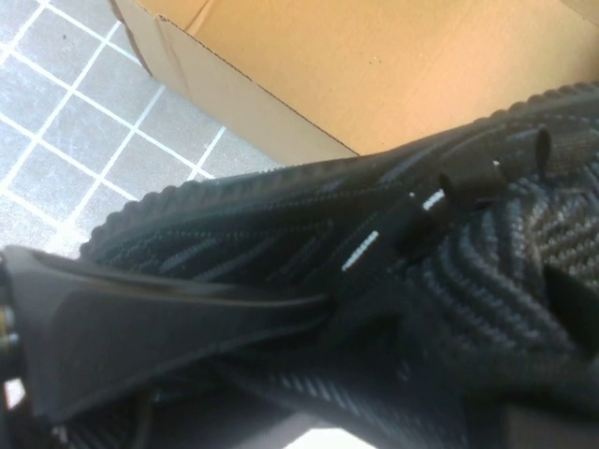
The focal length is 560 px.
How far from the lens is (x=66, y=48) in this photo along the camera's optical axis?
380mm

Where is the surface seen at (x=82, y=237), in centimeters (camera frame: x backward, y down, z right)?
(-36.7, 0.4, -13.5)

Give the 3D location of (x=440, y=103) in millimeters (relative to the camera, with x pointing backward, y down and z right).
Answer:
(-374, -85, 99)

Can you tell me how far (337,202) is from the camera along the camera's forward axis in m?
0.104

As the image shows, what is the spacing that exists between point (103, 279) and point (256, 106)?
20.7 cm

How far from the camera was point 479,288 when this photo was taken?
85mm

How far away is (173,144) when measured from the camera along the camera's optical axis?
14.82 inches

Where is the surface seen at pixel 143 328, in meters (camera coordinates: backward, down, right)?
(-0.087, 0.015, -0.023)

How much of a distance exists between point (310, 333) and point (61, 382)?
0.043 m

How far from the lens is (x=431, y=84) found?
376 mm

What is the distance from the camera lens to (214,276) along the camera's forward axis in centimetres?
10.9

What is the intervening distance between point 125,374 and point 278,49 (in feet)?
1.050

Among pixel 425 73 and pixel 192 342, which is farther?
pixel 425 73

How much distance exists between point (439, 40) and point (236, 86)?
0.579 feet

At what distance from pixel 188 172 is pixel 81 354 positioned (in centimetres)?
30.1

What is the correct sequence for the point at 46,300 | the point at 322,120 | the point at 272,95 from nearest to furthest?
1. the point at 46,300
2. the point at 272,95
3. the point at 322,120

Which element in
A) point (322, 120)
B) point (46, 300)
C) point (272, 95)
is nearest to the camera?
point (46, 300)

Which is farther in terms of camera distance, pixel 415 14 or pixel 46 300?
pixel 415 14

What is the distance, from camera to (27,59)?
37.8cm

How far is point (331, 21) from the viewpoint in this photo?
37.6 cm

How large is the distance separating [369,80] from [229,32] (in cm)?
9.7

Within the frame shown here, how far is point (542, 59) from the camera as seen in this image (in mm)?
382

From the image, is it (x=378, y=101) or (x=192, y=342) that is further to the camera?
(x=378, y=101)
